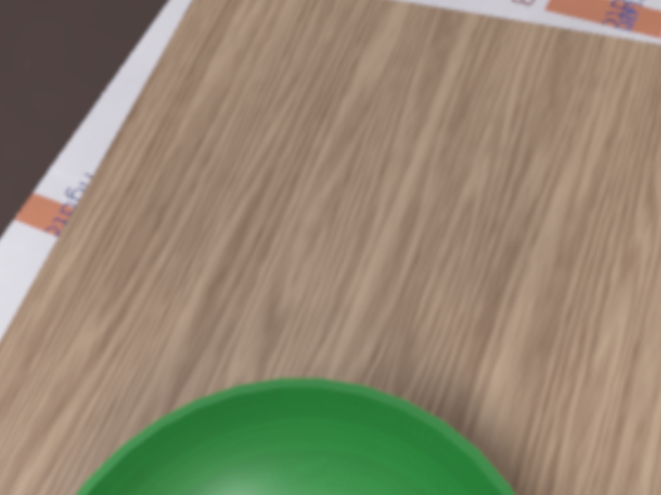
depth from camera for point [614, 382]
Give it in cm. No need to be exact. Roughly 29 centimeters.
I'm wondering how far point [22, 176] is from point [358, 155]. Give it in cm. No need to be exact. Roughly 106 centimeters.
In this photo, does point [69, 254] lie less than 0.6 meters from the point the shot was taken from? Yes.
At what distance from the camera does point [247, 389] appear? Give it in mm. Roughly 276 millimeters.
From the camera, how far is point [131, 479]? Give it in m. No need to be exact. Roughly 0.28 meters.
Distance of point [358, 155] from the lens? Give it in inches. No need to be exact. Roughly 14 inches.
